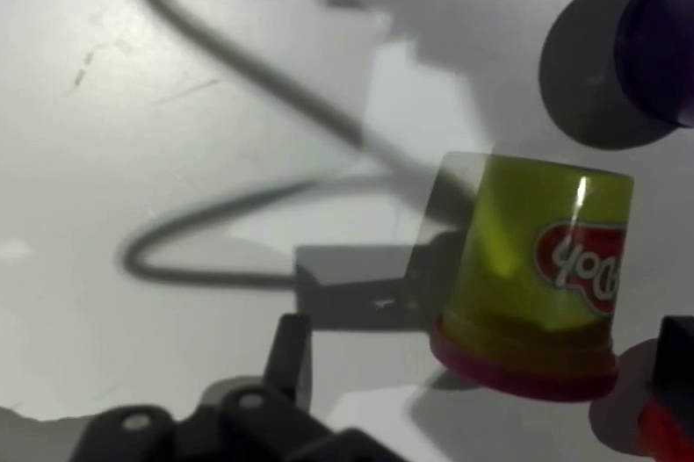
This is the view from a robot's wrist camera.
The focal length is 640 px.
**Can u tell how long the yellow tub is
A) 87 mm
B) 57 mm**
B

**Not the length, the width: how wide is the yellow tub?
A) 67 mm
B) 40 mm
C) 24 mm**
B

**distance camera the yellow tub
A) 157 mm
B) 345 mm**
A

